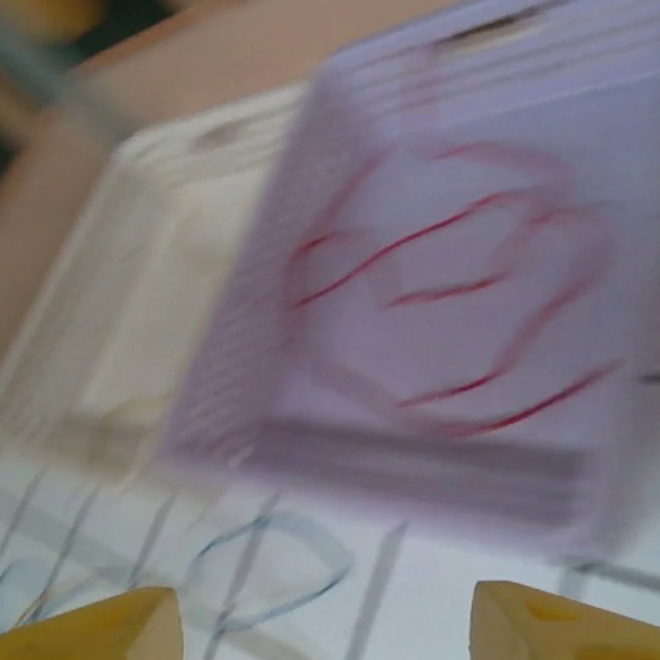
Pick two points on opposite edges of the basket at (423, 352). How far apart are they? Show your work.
Actual size: about 24.9 cm
Edges: (258, 214), (651, 283)
Size in the image = sqrt((651 - 258)^2 + (283 - 214)^2) = 399 px
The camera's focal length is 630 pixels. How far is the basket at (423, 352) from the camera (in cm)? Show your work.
Distance = focal length * actual size / size in the image = 630 * 24.9 / 399 = 39.3 cm
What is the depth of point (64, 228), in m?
0.791
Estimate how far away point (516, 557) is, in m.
0.312
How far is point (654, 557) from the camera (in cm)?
27.6
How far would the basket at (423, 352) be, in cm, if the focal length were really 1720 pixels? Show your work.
Distance = focal length * actual size / size in the image = 1720 * 24.9 / 399 = 107.3 cm
